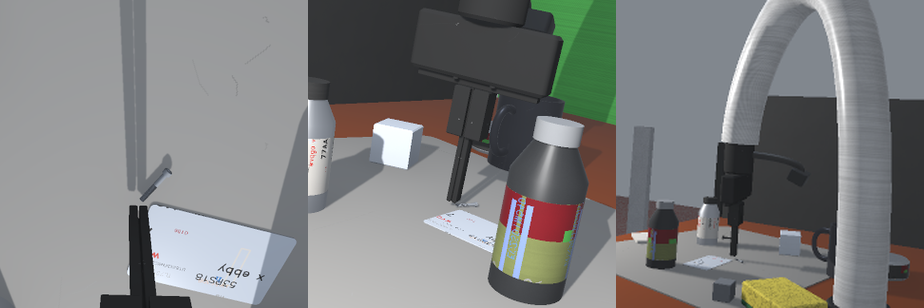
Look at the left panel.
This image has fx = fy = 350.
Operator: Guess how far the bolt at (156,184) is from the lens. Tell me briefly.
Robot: Close to 18.2 cm.
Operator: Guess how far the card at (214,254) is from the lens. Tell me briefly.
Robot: Close to 20.7 cm.
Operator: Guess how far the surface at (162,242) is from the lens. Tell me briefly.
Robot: Close to 20.2 cm.
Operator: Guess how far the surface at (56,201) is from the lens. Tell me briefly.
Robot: Close to 18.8 cm.
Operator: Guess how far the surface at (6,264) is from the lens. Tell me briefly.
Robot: Close to 20.7 cm.
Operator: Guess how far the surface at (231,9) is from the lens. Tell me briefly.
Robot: Close to 14.9 cm.
